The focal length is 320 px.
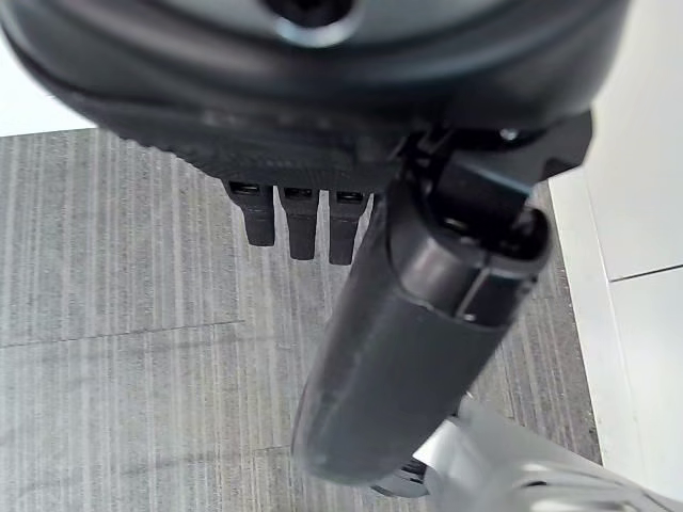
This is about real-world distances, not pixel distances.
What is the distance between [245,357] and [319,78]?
1.941ft

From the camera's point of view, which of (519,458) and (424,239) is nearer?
(424,239)

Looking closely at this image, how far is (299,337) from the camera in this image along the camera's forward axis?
0.580 m

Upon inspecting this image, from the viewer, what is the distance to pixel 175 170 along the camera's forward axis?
2.108ft

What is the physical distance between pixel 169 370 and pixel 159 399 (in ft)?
0.159

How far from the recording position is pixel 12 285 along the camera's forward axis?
59.1cm

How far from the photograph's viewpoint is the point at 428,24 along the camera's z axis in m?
0.037

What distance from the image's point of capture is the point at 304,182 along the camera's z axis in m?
0.083

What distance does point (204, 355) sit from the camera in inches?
22.52

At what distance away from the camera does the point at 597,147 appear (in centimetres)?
54.9

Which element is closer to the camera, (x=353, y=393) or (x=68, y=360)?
(x=353, y=393)

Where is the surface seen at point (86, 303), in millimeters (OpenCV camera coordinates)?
(-491, 61, 585)

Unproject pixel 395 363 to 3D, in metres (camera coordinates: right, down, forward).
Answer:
(0.007, 0.018, 0.061)

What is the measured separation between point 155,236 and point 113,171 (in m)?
0.166

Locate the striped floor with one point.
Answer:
(117, 320)

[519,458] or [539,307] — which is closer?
[519,458]

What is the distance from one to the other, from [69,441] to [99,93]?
2.410 ft

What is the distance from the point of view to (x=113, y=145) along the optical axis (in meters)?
0.649
